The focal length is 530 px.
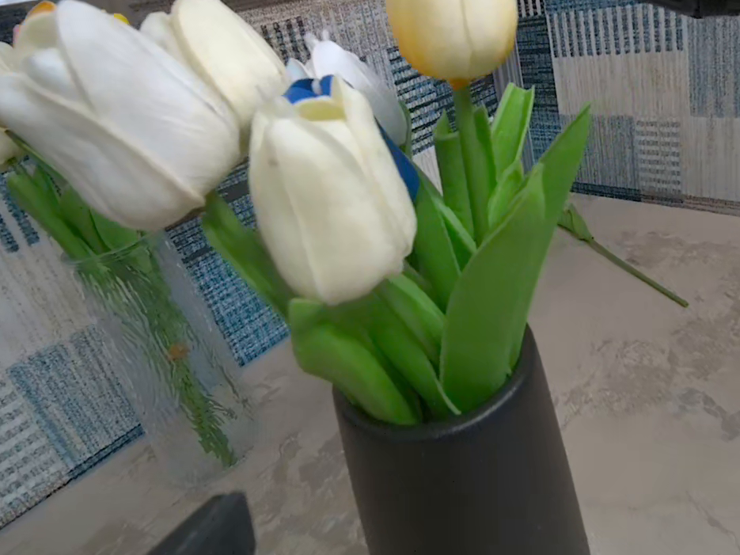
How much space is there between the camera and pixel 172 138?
0.12 meters

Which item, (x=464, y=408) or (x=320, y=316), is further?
(x=464, y=408)

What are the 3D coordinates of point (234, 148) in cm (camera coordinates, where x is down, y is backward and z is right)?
(-2.9, -13.4, -3.0)

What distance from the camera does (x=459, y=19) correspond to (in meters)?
0.11

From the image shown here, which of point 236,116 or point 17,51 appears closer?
point 17,51

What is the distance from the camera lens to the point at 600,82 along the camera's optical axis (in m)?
0.71

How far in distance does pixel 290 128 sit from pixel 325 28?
1.993ft

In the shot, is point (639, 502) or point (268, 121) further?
point (639, 502)

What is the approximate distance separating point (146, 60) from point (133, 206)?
29mm

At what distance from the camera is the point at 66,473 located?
0.60m

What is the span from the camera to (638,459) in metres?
0.37

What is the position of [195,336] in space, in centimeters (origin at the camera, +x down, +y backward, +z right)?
(4.2, -48.7, -13.3)

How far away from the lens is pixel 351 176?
110 millimetres

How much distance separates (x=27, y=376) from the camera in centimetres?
57.3

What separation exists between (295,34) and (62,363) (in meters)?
0.39

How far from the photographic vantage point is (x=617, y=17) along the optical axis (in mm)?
640

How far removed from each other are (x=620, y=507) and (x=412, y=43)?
338mm
